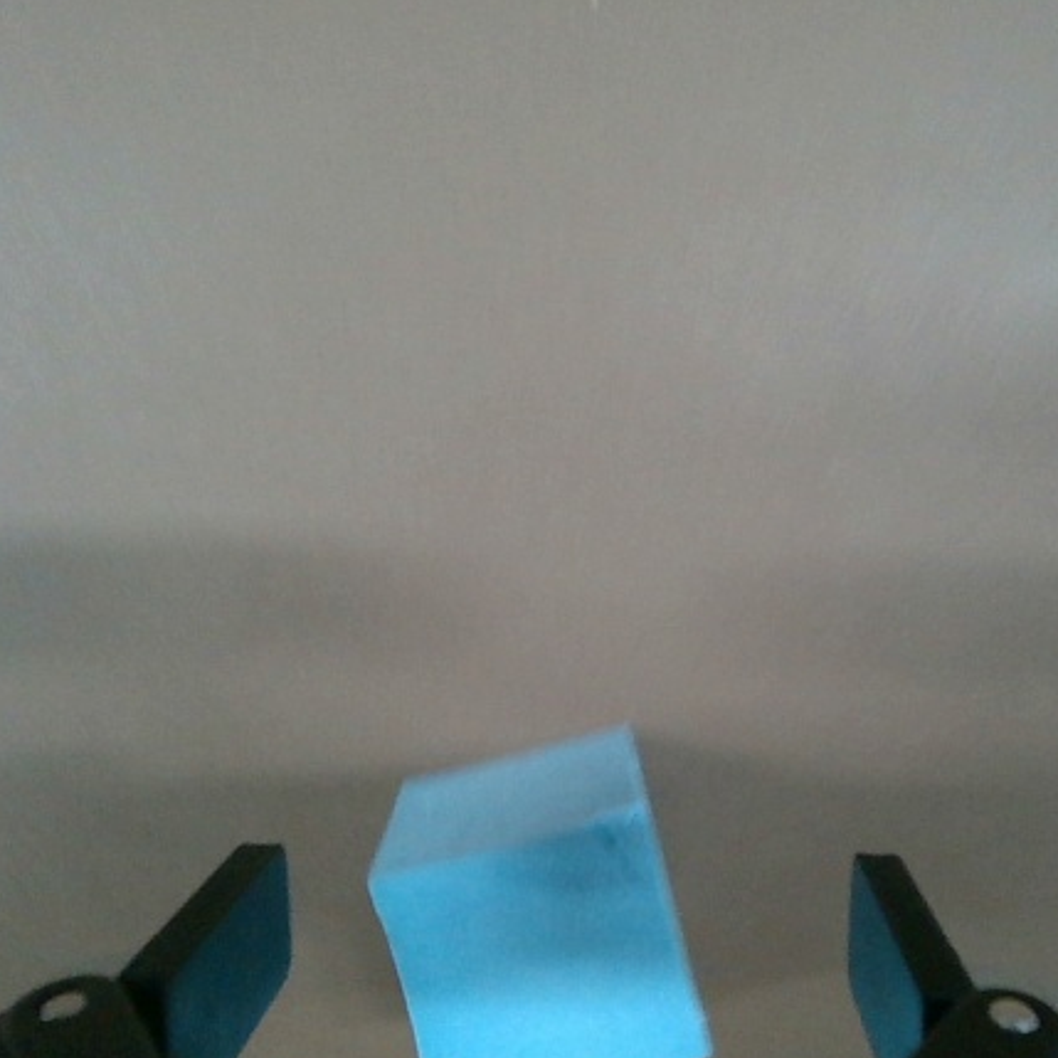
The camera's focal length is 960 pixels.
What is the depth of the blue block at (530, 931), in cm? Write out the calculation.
Real size ≈ 5.5 cm
Edges: (396, 966), (670, 896)
Size in the image = √((670 − 396)² + (966 − 896)²) = 283 px
Depth = focal length × real size ÷ size in the image = 960 × 5.5 ÷ 283 = 18.7 cm
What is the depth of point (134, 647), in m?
0.24
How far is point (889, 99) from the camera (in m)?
0.23
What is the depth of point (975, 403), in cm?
23.8
